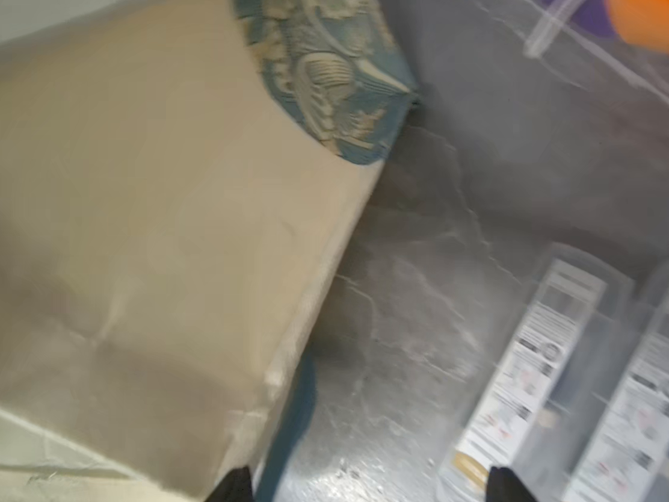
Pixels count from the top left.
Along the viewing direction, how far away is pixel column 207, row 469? 11.0 centimetres
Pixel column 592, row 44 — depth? 22.0 centimetres
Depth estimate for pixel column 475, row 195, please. 23.8 centimetres
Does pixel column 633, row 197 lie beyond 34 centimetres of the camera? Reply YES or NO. NO
